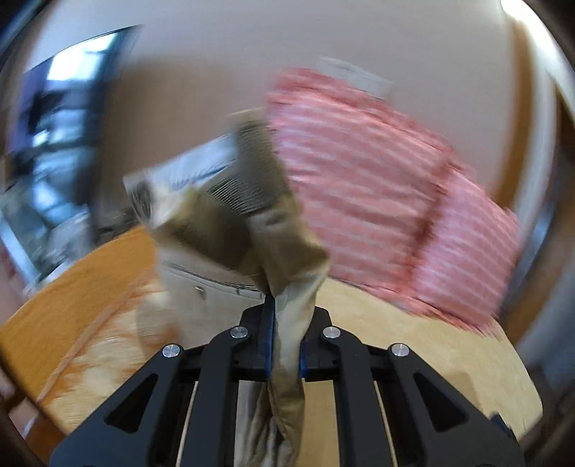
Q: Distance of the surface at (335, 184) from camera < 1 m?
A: Yep
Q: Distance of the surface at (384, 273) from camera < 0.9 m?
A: Yep
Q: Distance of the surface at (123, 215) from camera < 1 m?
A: Yep
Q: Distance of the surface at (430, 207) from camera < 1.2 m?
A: Yep
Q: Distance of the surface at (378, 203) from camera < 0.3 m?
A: Nope
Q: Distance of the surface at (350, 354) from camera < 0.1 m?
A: Yep
